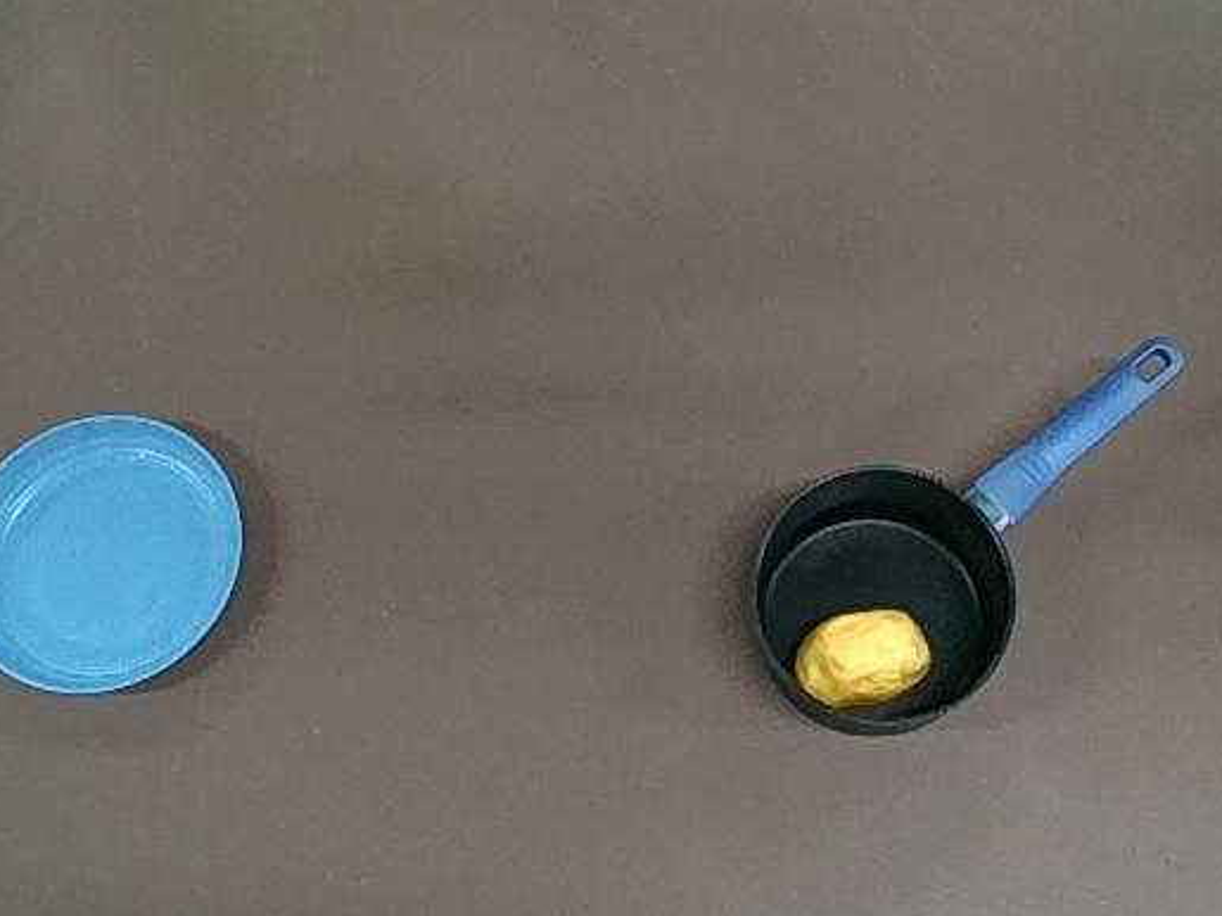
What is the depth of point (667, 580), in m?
1.085
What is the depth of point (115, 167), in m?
1.188
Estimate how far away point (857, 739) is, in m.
1.042
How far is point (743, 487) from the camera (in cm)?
110.7
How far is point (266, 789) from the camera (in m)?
1.036
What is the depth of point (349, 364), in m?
1.138
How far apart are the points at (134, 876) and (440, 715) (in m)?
0.222
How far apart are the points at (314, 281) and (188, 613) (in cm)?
26.4
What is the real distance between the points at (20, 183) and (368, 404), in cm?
33.3
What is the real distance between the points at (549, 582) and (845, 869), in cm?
28.1
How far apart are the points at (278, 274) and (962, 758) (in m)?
0.610
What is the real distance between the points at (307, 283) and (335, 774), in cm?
36.7
